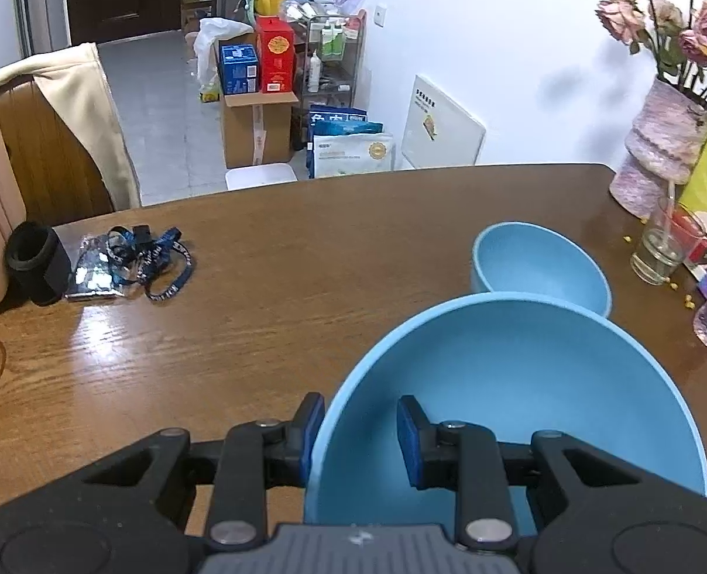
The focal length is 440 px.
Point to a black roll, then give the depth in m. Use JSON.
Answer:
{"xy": [35, 260], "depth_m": 0.349}

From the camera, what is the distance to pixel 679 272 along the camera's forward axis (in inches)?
21.96

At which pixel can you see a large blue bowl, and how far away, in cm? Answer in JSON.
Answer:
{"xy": [510, 387], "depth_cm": 17.0}

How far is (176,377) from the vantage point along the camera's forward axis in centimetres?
35.7

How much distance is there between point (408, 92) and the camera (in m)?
1.53

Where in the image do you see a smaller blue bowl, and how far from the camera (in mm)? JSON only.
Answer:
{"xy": [540, 264], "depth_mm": 456}

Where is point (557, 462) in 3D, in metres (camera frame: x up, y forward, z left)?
(-0.036, 0.077, -0.042)

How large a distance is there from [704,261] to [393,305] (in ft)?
1.75

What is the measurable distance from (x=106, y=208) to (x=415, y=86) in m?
1.19

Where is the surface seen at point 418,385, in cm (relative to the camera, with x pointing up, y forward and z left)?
(-3.8, 16.2, -2.5)

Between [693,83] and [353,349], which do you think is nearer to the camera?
[353,349]

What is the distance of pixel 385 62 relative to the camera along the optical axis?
5.346 ft

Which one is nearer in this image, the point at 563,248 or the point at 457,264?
the point at 563,248

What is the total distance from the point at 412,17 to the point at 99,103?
4.147 feet

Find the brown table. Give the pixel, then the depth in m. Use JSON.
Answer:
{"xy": [277, 316], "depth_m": 0.416}

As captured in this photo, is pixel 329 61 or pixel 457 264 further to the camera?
pixel 329 61

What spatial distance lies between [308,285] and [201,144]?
1.97 meters

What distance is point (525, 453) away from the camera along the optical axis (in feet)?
0.30

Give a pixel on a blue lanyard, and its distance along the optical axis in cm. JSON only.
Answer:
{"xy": [141, 264], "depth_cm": 42.5}

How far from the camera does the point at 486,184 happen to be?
24.93 inches

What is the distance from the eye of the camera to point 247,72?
1.64 m

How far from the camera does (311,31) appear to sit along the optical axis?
1649mm
